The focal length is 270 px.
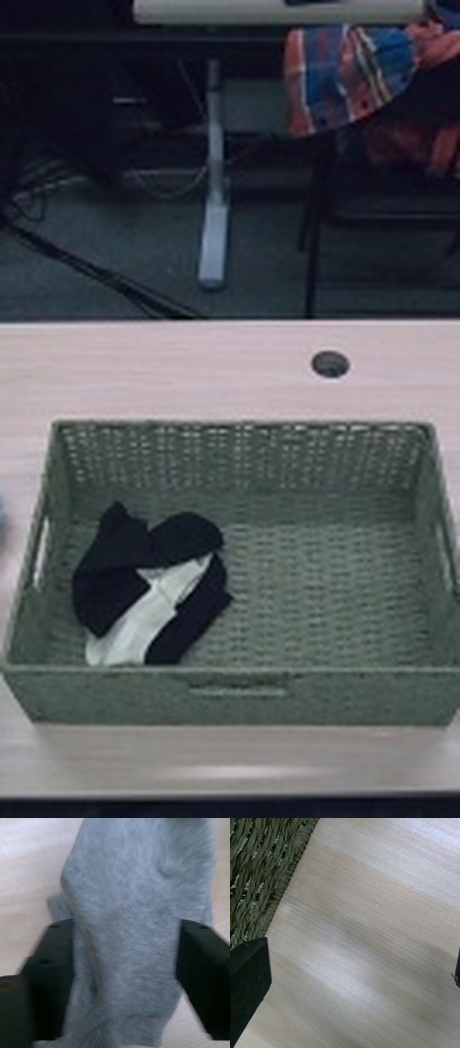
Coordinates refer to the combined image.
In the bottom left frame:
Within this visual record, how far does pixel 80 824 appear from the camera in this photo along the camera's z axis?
0.151 m

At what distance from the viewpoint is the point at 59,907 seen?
0.494ft

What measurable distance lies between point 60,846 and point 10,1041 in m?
0.120

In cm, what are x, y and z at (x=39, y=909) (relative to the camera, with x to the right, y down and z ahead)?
(-4.2, -1.3, 15.2)

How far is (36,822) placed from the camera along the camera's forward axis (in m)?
0.150

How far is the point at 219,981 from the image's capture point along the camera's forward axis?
7.6cm

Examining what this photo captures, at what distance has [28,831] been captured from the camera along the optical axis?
15.0 centimetres

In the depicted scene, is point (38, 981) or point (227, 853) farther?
point (227, 853)

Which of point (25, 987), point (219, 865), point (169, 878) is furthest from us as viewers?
point (219, 865)

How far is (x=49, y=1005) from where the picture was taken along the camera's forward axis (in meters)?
0.077

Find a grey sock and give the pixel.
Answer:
[137, 917]

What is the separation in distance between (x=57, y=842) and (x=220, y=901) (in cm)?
10.0

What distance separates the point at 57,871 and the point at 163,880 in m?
0.059

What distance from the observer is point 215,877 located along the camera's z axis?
0.162 metres

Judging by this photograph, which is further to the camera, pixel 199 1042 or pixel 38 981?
pixel 199 1042

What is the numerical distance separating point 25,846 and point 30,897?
2.8 cm

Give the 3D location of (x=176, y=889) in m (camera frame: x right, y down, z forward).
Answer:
(0.031, -0.022, 0.141)

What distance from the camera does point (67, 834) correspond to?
0.500 feet
